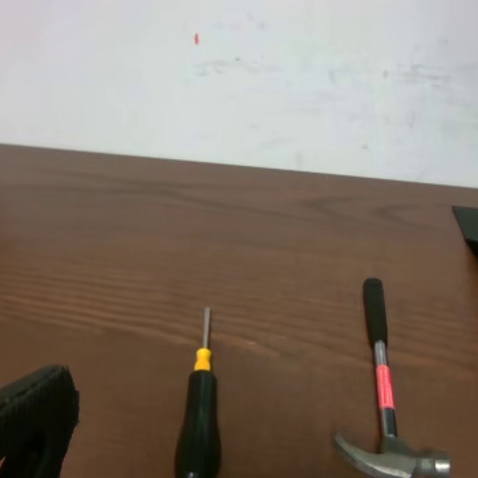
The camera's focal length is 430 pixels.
**Question:** Robot, how far forward along the gripper's axis is the screwdriver from your fingertips?
**Answer:** 89 mm or so.

**Question:** What's the left-right and up-down distance between where the gripper is pointing and the screwdriver?
**Answer:** Go 50 mm to the left and 138 mm down.

